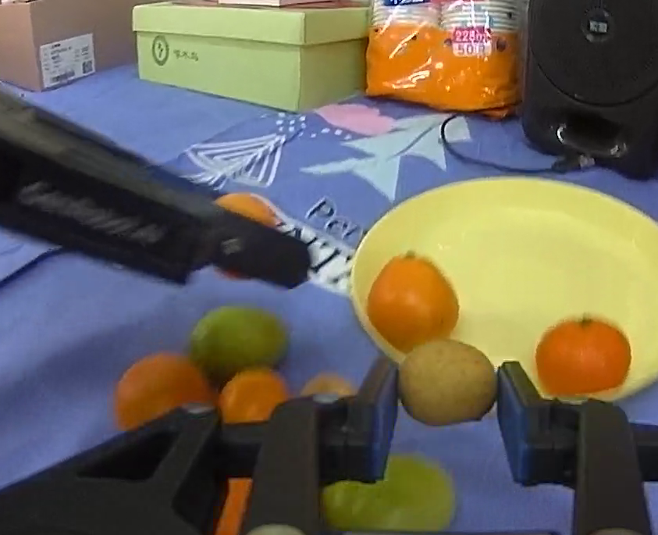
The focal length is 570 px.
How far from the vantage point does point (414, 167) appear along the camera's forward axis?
415 millimetres

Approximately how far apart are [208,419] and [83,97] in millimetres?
636

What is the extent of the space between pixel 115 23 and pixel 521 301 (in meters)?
0.67

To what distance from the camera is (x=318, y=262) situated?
0.34m

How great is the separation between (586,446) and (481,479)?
0.483 feet

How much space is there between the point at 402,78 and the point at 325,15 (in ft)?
0.30

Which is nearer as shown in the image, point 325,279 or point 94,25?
point 325,279

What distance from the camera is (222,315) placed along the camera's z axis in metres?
0.26

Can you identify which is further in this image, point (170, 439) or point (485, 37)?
point (485, 37)

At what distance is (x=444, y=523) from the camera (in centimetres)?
17.8

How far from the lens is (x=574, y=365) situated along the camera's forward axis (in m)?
0.22

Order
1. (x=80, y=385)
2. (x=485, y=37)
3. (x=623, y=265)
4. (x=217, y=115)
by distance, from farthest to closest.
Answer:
(x=217, y=115), (x=485, y=37), (x=623, y=265), (x=80, y=385)

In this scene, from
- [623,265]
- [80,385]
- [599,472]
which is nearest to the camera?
[599,472]

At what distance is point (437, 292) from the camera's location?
25.4cm

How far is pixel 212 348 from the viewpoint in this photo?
0.25 m

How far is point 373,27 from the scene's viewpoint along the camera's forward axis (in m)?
0.51

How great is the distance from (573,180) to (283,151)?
229 mm

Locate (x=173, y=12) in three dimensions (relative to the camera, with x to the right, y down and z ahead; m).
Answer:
(-0.181, -0.272, 0.582)

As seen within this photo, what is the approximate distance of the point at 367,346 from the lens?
28.2cm

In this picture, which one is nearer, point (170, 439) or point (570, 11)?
point (170, 439)

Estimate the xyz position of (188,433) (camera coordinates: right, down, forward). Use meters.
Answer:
(-0.023, 0.026, 0.087)

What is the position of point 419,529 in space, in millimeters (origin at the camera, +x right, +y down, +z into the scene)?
(26, 85, 173)

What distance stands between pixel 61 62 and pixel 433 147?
1.704ft
